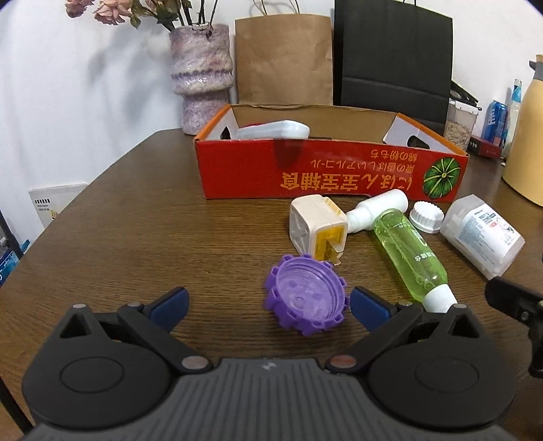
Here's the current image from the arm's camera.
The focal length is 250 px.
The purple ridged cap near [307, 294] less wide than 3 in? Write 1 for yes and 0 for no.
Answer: 1
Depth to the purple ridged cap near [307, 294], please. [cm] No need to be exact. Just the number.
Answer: 15
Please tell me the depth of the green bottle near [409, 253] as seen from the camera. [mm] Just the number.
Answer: 165
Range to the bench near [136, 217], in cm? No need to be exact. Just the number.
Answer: 25
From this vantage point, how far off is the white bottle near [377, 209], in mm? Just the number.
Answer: 217
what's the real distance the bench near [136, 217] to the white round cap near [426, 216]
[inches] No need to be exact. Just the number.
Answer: 12
